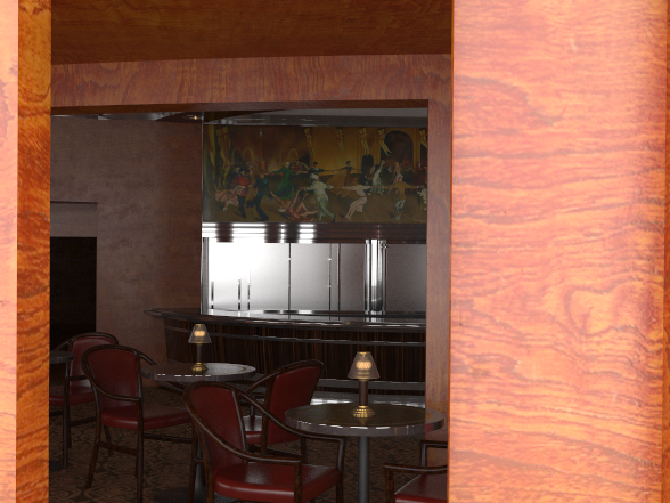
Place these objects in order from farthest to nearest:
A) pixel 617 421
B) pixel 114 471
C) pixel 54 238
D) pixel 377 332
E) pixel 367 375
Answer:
pixel 54 238 > pixel 377 332 > pixel 114 471 > pixel 367 375 > pixel 617 421

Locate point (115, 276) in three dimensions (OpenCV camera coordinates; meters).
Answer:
(-2.93, 0.33, 13.40)

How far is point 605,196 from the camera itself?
2.01m

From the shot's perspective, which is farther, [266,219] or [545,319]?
[266,219]

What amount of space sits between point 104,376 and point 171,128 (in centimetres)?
805

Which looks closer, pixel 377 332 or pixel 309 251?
pixel 377 332

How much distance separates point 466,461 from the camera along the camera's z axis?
2020 mm

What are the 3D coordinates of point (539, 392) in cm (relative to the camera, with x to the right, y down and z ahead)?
(41, 28, 201)

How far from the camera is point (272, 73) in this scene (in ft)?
15.0

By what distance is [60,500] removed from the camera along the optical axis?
5.51 meters

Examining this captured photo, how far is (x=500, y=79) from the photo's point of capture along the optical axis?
202 centimetres

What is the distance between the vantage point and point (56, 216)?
13782mm

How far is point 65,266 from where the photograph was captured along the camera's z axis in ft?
85.3

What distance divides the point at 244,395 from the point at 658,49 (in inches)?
114

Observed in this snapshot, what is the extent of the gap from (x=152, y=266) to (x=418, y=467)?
33.1 ft

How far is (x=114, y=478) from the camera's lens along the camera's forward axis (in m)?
6.06

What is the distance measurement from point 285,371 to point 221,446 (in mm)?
1166

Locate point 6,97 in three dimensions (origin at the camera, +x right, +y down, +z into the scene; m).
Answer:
(-0.70, -0.33, 2.13)

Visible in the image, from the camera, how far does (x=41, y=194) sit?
6.79 feet

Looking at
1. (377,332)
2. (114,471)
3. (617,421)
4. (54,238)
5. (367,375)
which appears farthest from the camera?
(54,238)

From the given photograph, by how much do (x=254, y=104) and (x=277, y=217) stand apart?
923cm

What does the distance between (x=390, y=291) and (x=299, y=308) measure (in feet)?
4.28

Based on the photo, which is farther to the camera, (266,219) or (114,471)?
(266,219)
